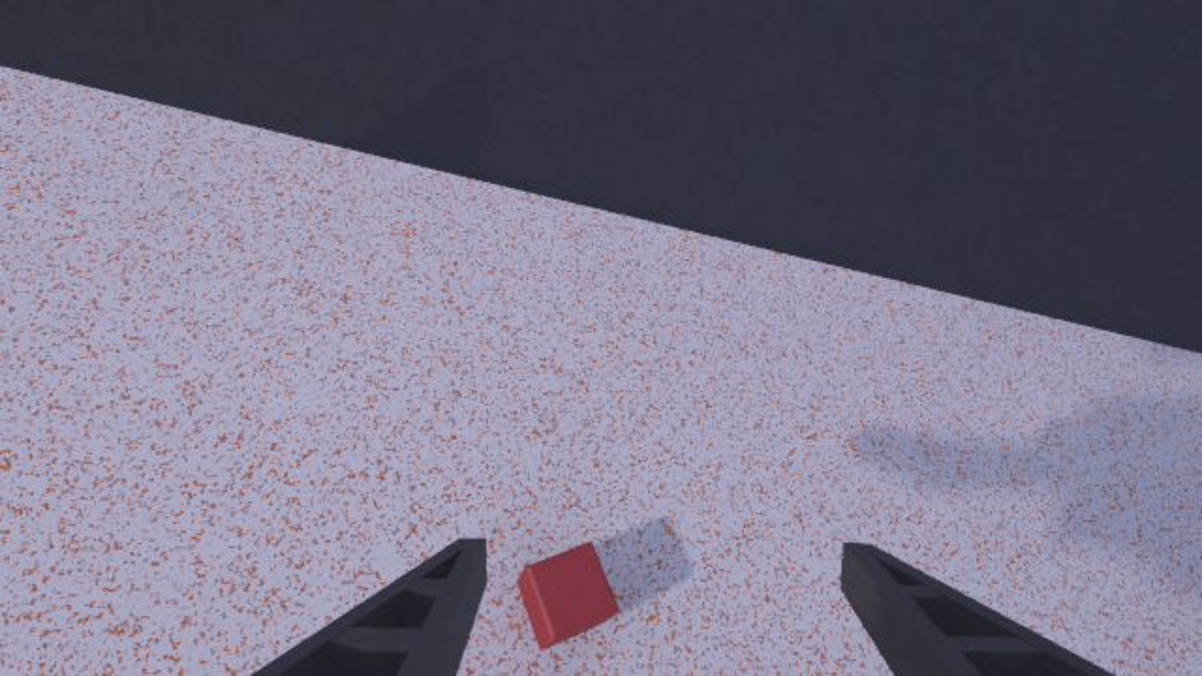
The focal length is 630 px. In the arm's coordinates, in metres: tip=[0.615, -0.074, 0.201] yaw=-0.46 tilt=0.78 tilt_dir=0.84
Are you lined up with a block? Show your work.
Block: pixel (566, 596)
Where the gripper would land if lowered vertically: (552, 650)
Gap right in the image ≈ -0.001 m
Gap up in the image ≈ 0.011 m
Image right, in the arm's axes = (cos(yaw), sin(yaw)) = (cos(-0.46), sin(-0.46)) = (0.896, -0.444)
Image up, in the arm's axes = (-sin(yaw), cos(yaw)) = (0.444, 0.896)
Move = gap right × image right + gap up × image up = -0.001 × (0.896, -0.444) + 0.011 × (0.444, 0.896) = (0.004, 0.010) m
Goal = tip + move = (0.615, -0.074) + (0.004, 0.010) = (0.619, -0.064) m
Length of the move = √(0.004² + 0.010²) = 0.011 m
Lined up (within 0.02 m)? 0.011 < 0.02, so yes
